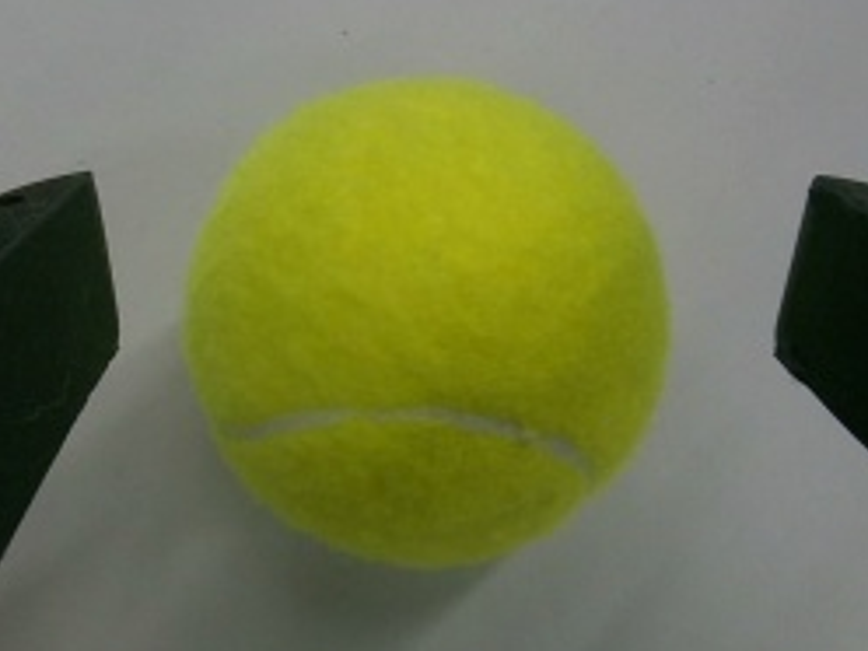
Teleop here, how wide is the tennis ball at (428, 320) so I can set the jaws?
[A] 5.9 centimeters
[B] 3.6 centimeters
A
